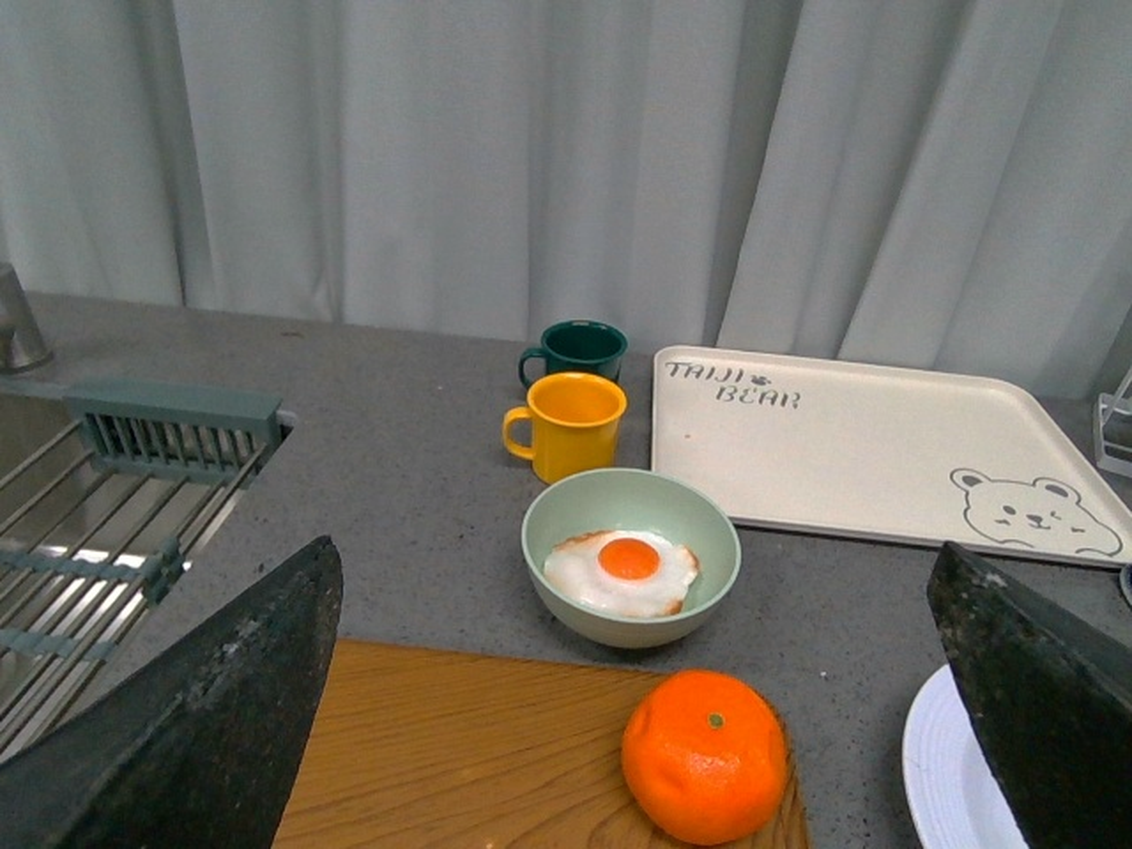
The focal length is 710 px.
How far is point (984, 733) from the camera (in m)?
0.09
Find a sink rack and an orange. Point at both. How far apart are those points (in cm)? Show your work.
Sink rack: pixel (131, 487), depth ≈ 64.2 cm
Orange: pixel (704, 738), depth ≈ 31.1 cm
Difference across the image ≈ 46.7 cm
Depth difference = 64.2 - 31.1 = 33.1 cm
Total distance = sqrt(difference across the image^2 + depth difference^2) = sqrt(46.7^2 + 33.1^2) = 57.2 cm
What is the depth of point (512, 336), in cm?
77.9
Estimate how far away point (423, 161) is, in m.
0.68
